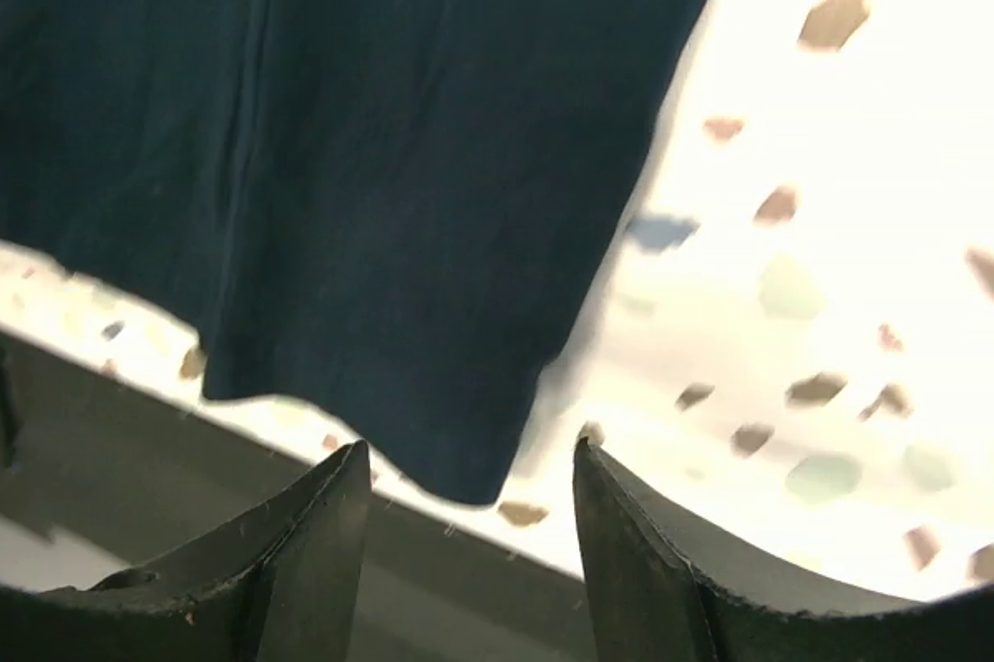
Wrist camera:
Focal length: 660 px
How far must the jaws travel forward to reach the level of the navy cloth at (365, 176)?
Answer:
~9.7 centimetres
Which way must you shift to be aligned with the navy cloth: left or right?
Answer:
Left
